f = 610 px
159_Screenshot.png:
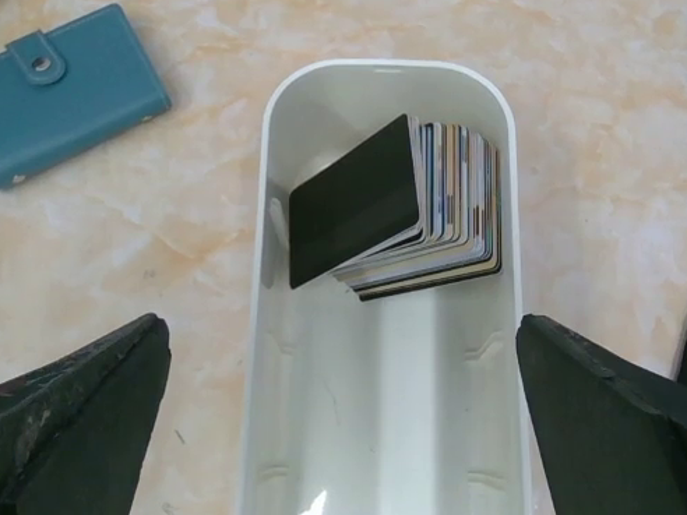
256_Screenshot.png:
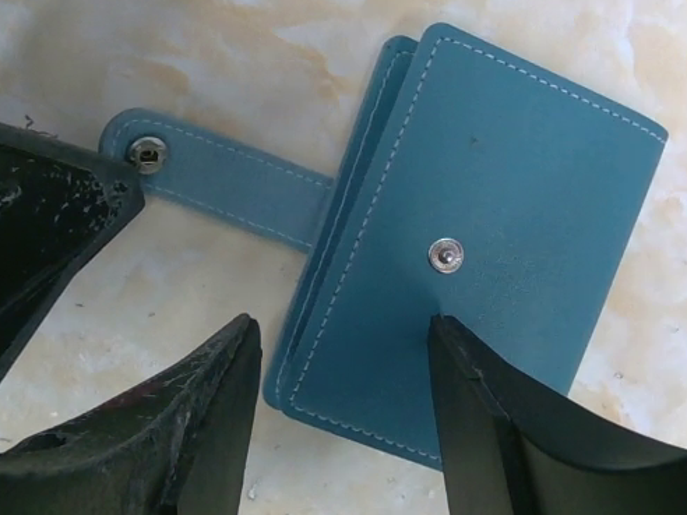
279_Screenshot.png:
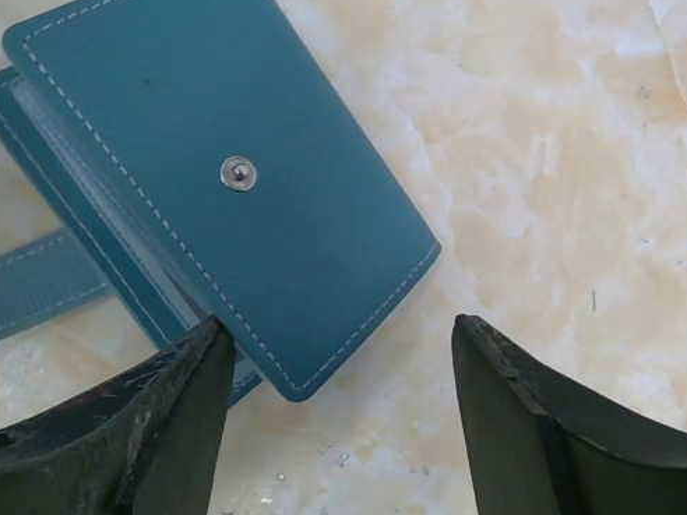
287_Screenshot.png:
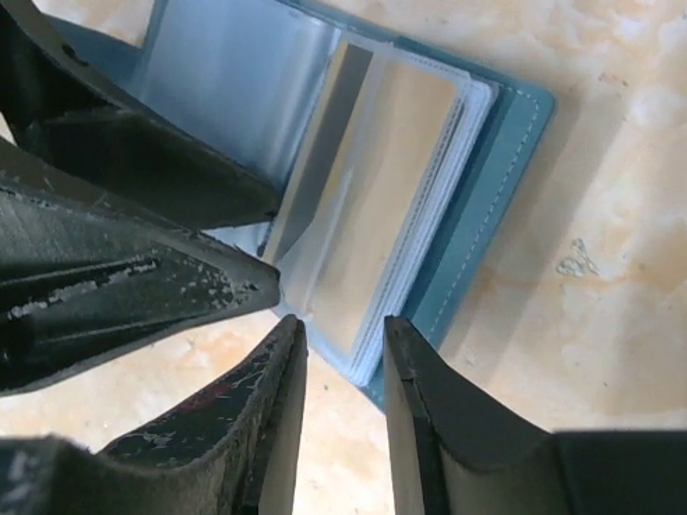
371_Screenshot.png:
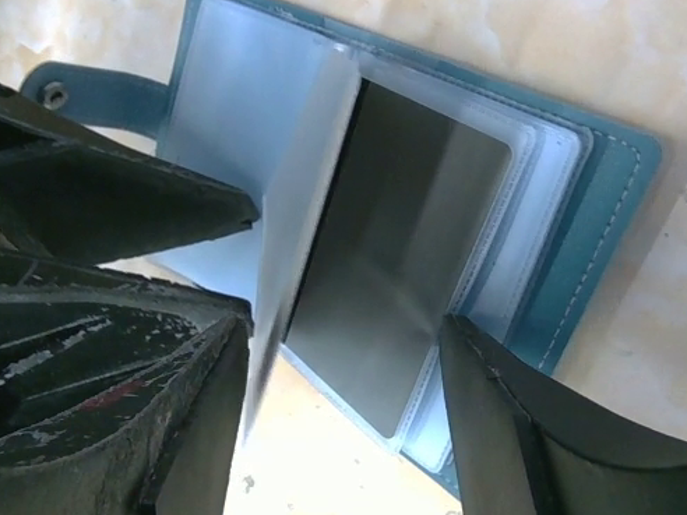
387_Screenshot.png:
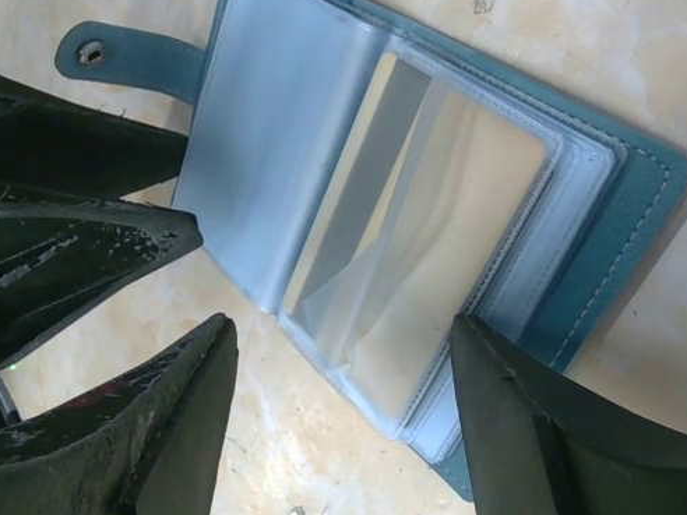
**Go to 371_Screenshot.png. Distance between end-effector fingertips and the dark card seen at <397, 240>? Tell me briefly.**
Estimated at 0.032 m.

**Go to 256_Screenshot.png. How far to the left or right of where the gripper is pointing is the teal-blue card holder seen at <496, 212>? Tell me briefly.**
Just about 0.037 m right.

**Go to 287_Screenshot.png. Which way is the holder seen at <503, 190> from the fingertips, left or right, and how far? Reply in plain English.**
0.046 m right to line up with the holder seen at <503, 190>.

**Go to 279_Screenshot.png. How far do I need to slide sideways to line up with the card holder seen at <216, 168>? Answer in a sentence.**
That's 0.030 m left.

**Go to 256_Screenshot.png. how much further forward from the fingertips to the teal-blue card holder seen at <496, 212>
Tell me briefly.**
0.021 m or so.

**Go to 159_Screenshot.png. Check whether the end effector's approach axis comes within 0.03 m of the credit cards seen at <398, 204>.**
No

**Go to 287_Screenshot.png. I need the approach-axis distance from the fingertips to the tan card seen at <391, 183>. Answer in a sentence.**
I'd say 0.055 m.

